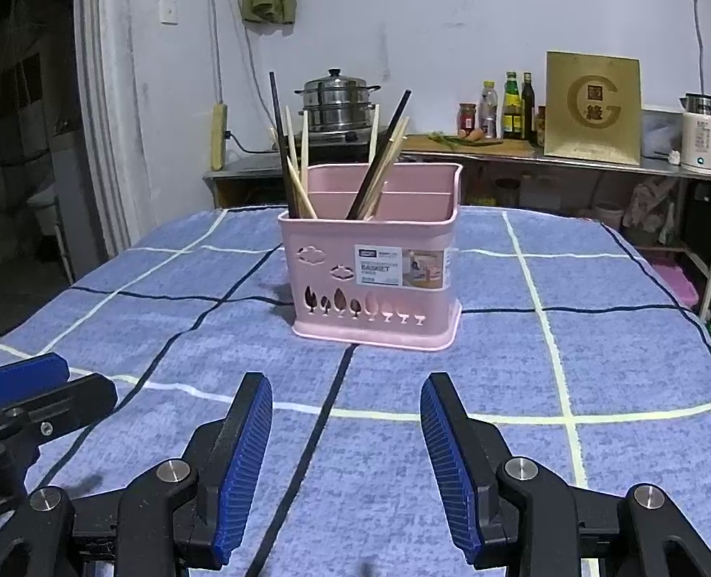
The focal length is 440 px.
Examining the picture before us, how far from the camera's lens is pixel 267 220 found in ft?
2.374

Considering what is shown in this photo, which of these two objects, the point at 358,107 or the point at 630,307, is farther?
the point at 358,107

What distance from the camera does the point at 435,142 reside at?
4.489ft

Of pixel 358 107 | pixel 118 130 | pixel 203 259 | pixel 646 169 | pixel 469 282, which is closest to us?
pixel 469 282

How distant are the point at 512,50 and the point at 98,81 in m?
1.460

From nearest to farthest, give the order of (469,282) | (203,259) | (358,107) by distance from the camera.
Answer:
1. (469,282)
2. (203,259)
3. (358,107)

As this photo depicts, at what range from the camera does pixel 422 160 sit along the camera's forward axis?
4.152 ft

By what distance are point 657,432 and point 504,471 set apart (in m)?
0.247

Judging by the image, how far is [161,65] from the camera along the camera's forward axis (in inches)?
46.59

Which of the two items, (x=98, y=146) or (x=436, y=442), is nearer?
(x=436, y=442)

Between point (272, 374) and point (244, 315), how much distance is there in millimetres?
111

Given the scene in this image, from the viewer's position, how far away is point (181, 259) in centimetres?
60.3

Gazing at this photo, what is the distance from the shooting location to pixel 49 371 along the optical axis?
0.172 metres

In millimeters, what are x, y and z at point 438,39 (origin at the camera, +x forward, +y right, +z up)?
(1502, 327, 960)

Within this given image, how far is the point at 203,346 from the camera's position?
0.378m

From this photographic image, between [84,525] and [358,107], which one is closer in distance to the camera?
[84,525]

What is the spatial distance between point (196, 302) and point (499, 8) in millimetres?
1583

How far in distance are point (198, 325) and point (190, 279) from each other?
0.136 m

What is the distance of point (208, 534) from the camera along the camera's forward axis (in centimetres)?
6.5

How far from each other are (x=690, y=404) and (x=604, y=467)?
10.1 centimetres

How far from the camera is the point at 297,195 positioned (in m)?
0.390

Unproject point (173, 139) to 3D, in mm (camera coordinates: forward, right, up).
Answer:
(1306, -595, 485)

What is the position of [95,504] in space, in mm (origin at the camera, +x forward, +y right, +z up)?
(69, -51, -43)
